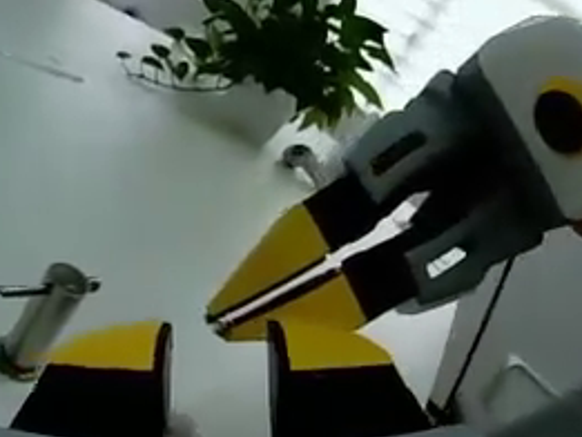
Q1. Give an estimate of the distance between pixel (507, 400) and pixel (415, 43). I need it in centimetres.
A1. 187.7

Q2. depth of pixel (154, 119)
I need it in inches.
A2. 25.4

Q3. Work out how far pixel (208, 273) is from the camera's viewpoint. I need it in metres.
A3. 0.407

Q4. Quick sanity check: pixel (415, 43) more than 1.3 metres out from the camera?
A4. yes

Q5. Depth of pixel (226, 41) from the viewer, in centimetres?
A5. 83.8

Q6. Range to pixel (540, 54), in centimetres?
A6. 13.3

